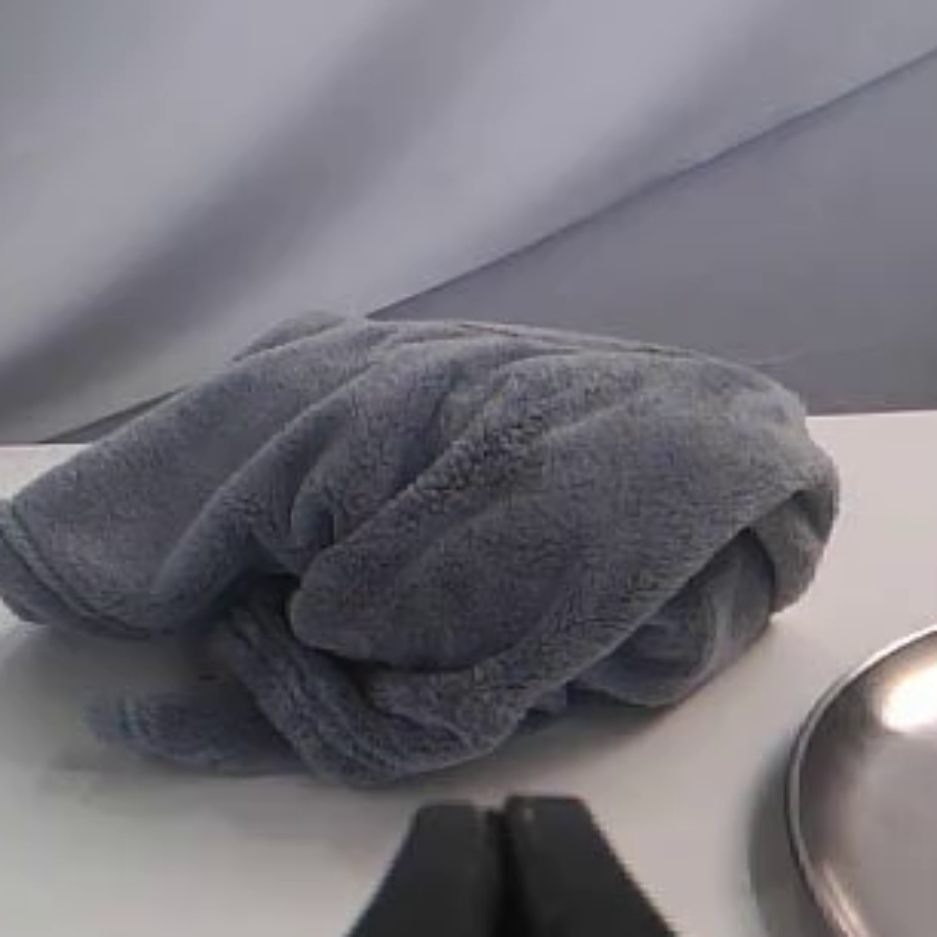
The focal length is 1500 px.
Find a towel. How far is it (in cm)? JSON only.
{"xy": [436, 531], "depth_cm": 41.7}
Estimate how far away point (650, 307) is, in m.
1.122
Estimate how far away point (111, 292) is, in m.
1.121
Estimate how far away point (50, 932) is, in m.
0.405
